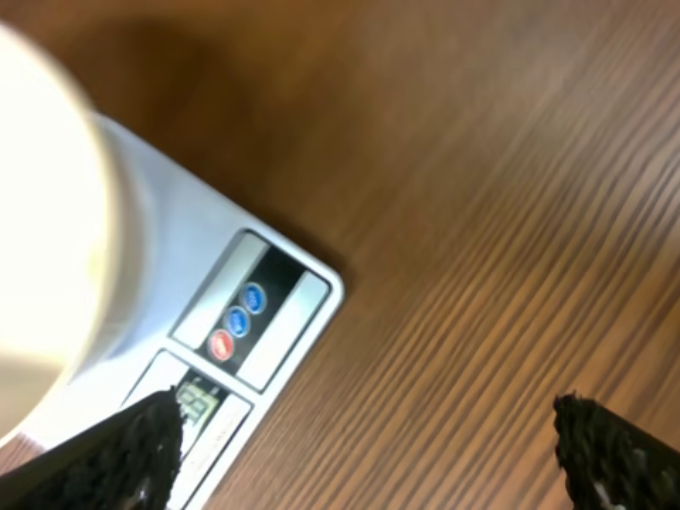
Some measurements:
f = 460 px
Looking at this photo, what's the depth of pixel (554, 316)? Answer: Somewhere near 24.3 cm.
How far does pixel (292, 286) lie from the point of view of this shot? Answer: Looks like 23.5 cm.
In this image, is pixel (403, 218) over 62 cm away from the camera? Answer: No
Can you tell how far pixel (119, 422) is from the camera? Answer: It's 8.0 cm away.
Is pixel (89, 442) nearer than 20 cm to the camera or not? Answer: Yes
